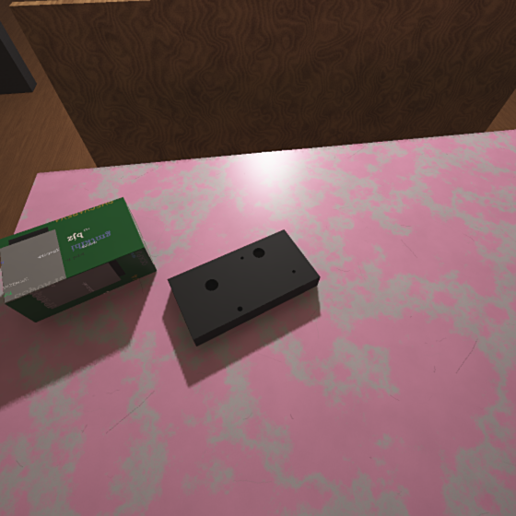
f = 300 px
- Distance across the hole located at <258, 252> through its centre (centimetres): 1.6 cm
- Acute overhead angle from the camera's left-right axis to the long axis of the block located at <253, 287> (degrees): 28°
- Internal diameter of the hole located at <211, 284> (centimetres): 1.6 cm
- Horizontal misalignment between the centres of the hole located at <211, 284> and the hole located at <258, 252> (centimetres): 7.5 cm
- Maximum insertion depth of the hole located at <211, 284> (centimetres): 1.4 cm
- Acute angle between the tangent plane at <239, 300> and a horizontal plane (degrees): 0°
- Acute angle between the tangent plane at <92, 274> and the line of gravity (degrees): 1°
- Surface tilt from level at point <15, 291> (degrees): 0°
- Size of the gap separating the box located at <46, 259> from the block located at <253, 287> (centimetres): 3.4 cm
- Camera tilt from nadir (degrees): 34°
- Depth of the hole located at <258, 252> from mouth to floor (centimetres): 0.9 cm
